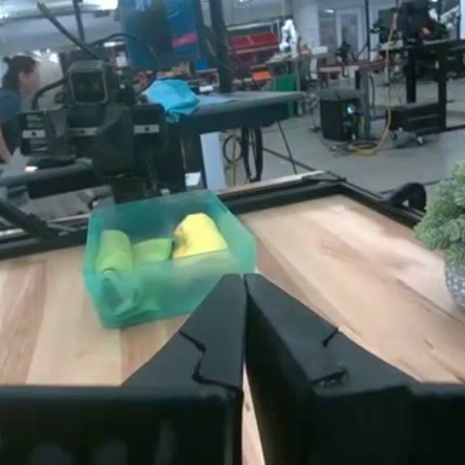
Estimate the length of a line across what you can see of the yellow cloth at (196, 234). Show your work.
Physical size ≈ 5.5 cm
Edge pixels: (176, 238), (218, 230)
Apparent size = sqrt((218 - 176)^2 + (238 - 230)^2) = 43 px
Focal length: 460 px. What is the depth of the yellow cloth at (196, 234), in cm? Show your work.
Depth = focal length * physical size / apparent size = 460 * 5.5 / 43 = 58.8 cm
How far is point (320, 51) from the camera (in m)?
4.73
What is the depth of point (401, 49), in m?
4.46
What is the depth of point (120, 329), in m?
0.47
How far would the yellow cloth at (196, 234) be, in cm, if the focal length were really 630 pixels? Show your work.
Depth = focal length * physical size / apparent size = 630 * 5.5 / 43 = 80.6 cm
